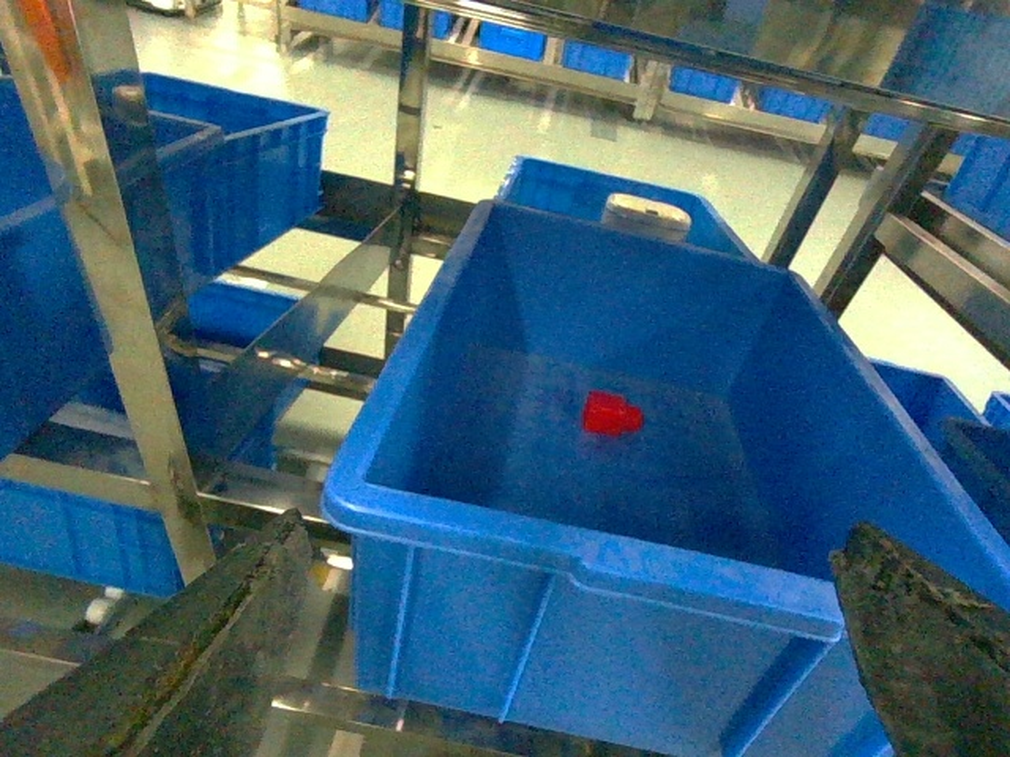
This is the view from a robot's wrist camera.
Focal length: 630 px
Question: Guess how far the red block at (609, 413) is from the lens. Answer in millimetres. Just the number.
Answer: 640

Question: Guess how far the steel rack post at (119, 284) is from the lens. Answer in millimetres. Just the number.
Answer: 360

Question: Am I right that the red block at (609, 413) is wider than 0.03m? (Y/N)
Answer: Y

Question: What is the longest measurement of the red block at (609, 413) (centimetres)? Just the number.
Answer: 6.6

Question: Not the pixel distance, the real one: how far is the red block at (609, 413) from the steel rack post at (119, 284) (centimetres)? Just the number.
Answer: 43.8

